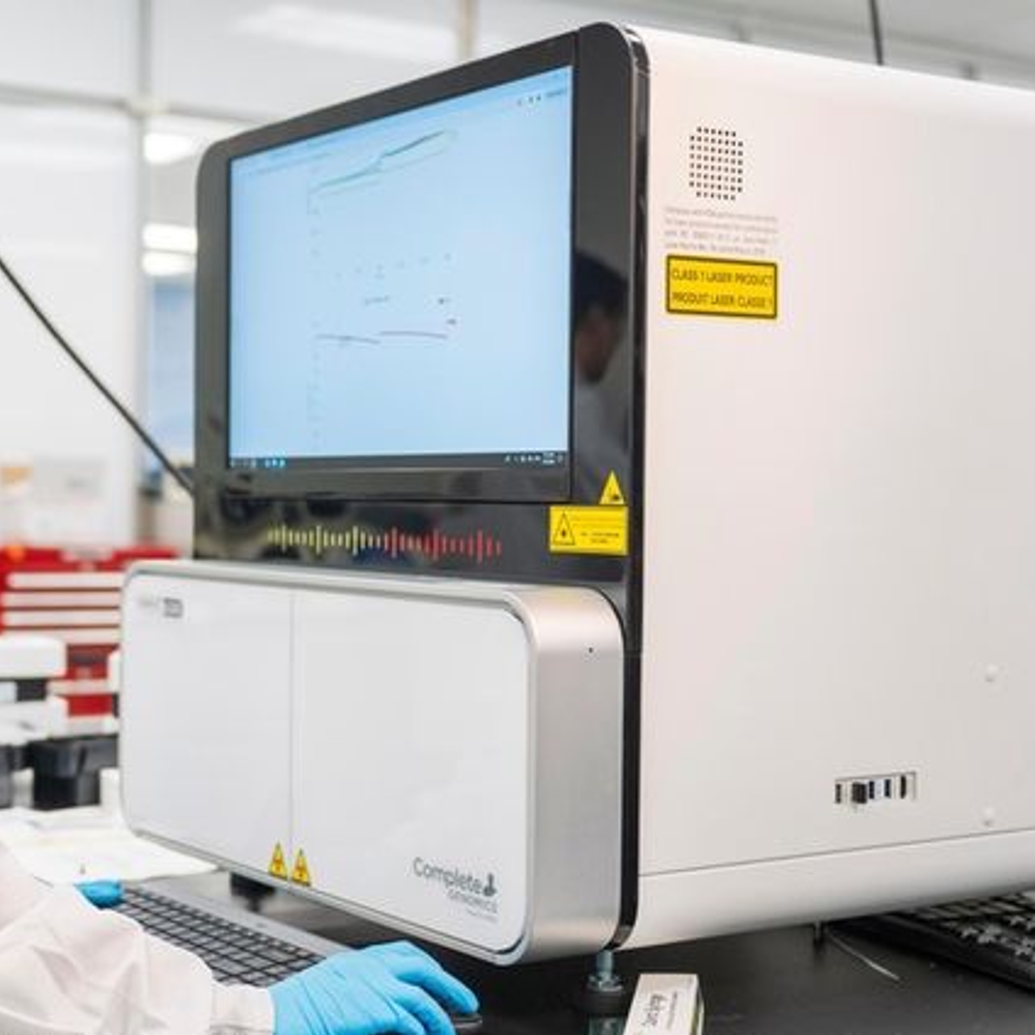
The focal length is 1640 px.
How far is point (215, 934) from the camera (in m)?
1.11
